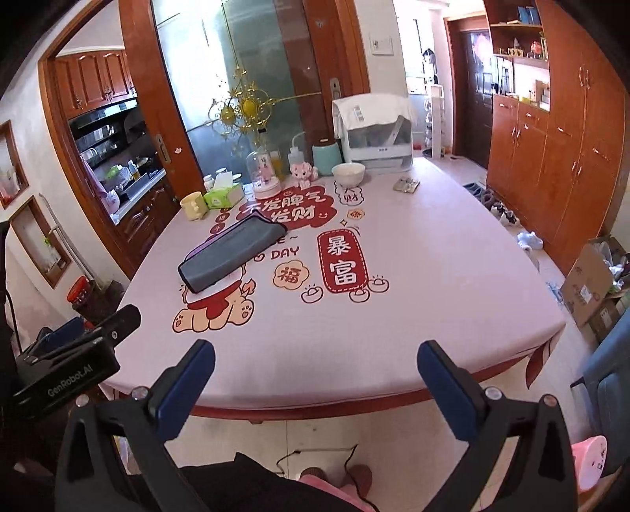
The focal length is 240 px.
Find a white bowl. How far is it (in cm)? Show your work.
Position in the image: (349, 175)
Edges: (333, 175), (364, 175)
Apparent span = 364 - 333 = 31 px
Actual span ≈ 10.1 cm
Distance from the camera = focal length × actual span / apparent span = 240 × 10.1 / 31 = 78.2 cm
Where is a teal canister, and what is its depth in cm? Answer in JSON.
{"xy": [327, 155], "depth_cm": 83.1}
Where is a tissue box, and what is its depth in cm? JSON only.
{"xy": [219, 198], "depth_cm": 82.3}
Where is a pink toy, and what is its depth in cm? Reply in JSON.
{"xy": [305, 171], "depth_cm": 82.7}
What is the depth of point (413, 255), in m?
0.508
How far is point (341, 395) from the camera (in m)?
0.336
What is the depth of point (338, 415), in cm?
39.0
